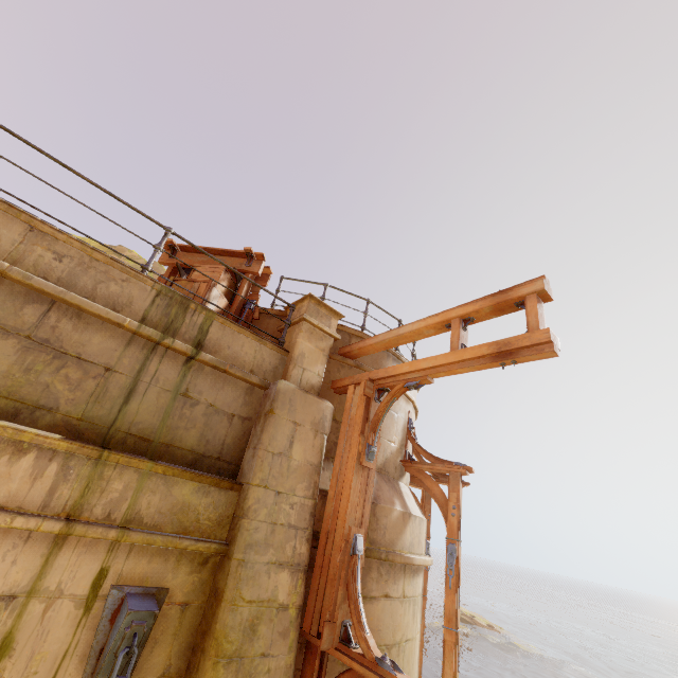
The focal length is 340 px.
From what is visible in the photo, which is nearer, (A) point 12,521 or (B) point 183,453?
(A) point 12,521

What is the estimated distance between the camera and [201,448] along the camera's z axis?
4391 mm

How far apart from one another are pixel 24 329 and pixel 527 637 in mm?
47073

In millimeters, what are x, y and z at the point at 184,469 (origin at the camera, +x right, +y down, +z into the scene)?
(-1808, 1535, 3977)

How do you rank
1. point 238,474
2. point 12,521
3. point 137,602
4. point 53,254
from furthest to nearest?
point 238,474, point 53,254, point 137,602, point 12,521

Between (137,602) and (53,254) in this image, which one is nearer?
(137,602)

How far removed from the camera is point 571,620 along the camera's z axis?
174 feet

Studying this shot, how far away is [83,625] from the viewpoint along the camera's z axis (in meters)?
3.14

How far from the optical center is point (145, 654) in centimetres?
338

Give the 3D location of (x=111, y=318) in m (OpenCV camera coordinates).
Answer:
(-2.66, -0.24, 3.97)

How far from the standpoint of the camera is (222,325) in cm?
501

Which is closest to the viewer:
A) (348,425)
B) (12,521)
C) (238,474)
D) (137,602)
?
(12,521)

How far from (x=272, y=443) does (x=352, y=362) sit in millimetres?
2440

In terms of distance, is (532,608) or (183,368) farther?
(532,608)

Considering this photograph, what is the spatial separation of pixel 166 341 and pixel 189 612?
3068 millimetres

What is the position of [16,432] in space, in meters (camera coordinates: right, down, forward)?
(-2.99, 0.87, 3.14)

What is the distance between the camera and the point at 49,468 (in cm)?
325

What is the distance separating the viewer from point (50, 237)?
12.7 feet

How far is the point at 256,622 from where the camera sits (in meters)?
3.72

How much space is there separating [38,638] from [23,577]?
527 millimetres

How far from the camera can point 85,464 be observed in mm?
3432

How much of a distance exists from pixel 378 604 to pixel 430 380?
3.37 m

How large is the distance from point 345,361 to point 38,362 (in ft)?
14.4
